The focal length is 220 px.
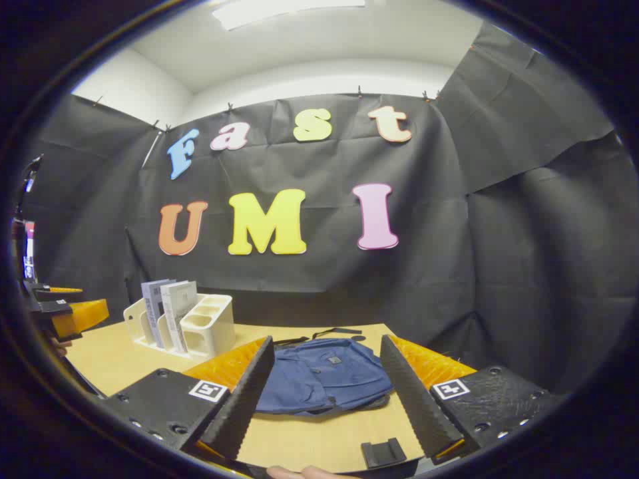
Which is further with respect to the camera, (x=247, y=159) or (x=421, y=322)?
(x=247, y=159)

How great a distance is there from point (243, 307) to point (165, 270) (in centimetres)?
51.6

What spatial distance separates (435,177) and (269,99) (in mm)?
1152

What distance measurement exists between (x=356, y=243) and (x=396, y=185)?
0.332 metres

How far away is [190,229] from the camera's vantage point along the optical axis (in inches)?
36.79

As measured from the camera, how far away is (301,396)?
0.307 meters

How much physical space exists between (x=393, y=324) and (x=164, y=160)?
1720 mm

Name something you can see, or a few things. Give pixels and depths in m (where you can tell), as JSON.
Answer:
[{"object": "soft blue cloth schoolbag", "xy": [326, 373], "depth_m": 0.412}, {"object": "wooden table", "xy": [313, 442]}]

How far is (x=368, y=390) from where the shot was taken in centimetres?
31.0

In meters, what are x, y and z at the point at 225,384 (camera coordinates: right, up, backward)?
(-0.045, -0.076, -0.069)

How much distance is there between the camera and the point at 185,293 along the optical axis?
0.572 metres

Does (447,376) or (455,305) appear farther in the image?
(455,305)

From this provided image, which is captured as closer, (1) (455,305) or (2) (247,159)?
(1) (455,305)

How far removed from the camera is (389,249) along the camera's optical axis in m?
0.835

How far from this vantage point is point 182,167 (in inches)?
39.75

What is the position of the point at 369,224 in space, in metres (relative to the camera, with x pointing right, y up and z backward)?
(0.199, 0.069, -0.832)

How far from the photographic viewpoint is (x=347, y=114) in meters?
0.991

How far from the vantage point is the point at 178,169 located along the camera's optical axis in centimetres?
100.9
